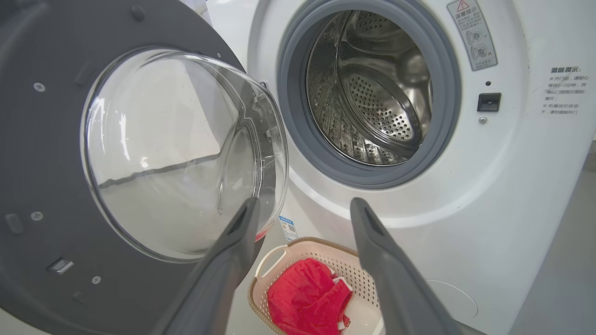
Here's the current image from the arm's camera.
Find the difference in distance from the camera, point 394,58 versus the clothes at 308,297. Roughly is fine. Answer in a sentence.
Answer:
Depth-wise, point 394,58 exceeds the clothes at 308,297 by 11 centimeters.
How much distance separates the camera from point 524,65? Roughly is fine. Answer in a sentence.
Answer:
The camera is separated from point 524,65 by 21 centimeters.
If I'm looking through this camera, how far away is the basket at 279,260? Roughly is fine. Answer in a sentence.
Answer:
The camera's distance to the basket at 279,260 comes out to 53 centimeters.
